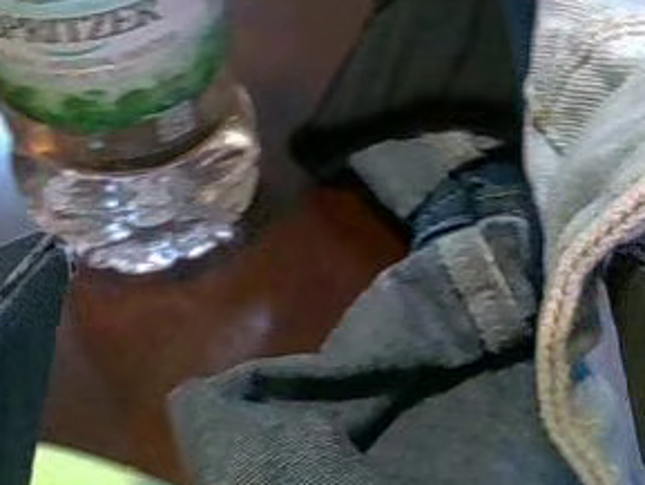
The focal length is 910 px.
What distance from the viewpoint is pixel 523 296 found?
0.215m

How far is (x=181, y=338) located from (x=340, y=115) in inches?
3.33

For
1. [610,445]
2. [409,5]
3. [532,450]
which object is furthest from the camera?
[409,5]

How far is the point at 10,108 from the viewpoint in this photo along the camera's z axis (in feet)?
0.765

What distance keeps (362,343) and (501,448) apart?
4.3cm

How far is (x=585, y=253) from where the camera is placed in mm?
106

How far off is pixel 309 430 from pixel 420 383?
30mm

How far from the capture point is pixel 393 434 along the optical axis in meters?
0.209

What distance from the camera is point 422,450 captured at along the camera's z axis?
0.665 ft

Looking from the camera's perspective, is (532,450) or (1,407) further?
(532,450)

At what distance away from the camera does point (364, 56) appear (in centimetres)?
28.8

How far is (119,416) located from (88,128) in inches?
3.34

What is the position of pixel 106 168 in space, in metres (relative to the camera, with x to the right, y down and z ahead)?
(-0.061, -0.021, 0.253)

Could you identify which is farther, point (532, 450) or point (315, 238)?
point (315, 238)

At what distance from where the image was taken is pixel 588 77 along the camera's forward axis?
0.162 m

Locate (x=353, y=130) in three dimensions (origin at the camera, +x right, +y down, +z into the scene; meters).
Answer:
(0.010, -0.035, 0.282)

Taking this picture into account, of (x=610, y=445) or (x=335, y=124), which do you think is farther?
(x=335, y=124)

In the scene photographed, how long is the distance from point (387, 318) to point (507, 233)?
3.5 cm

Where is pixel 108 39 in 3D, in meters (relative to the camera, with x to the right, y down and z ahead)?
(-0.053, -0.051, 0.220)

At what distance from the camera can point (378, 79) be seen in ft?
0.914

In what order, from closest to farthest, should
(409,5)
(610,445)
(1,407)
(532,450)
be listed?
(1,407)
(610,445)
(532,450)
(409,5)

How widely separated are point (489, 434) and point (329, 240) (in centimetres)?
11.1

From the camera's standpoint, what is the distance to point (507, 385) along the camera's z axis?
0.209 meters
